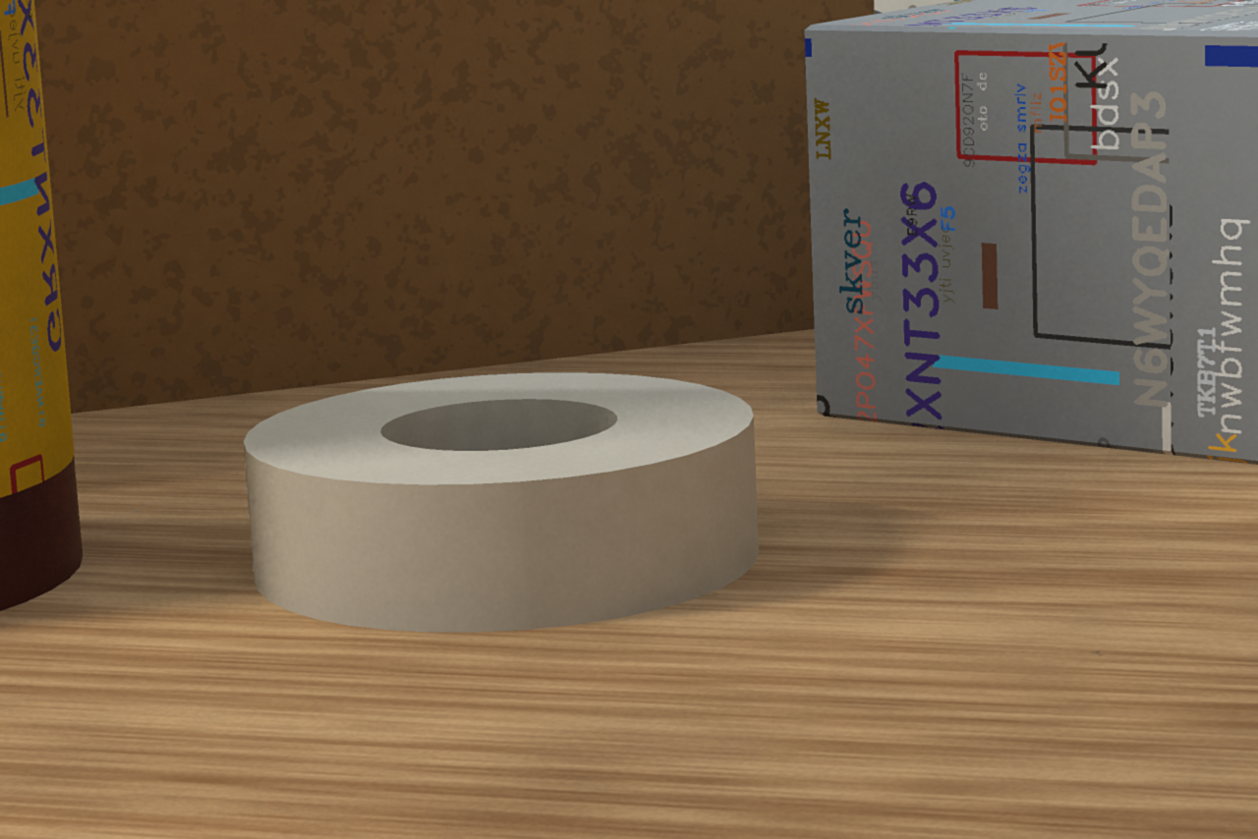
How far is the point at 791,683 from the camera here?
336 mm

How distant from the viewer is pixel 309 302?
517 millimetres

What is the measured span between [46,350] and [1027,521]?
0.136 m

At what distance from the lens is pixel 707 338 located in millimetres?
545

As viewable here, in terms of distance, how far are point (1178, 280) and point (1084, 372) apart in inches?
0.87

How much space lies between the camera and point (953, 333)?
0.457 m

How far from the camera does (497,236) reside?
527mm

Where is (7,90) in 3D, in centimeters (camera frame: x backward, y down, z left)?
(-37.8, -4.3, 8.1)

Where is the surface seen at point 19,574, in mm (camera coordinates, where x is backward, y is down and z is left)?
(-385, 20, 81)

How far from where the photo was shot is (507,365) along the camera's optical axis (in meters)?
0.530

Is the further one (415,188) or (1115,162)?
(415,188)

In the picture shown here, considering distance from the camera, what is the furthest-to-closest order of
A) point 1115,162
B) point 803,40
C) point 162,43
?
1. point 803,40
2. point 162,43
3. point 1115,162

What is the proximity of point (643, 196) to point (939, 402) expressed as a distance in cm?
9.6

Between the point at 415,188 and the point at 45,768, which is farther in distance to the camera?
the point at 415,188

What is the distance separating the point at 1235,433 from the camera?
43.0 cm

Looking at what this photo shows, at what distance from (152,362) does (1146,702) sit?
23.7 centimetres

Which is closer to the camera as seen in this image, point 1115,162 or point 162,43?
point 1115,162

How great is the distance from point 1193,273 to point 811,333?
12.8cm

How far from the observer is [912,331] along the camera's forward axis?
0.461 m

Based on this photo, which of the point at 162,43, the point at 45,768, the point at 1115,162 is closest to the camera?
the point at 45,768

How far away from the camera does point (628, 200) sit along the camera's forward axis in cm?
53.4

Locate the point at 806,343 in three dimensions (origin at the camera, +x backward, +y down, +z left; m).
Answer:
(-0.538, -0.014, -0.033)

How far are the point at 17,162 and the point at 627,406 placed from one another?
8.8 centimetres
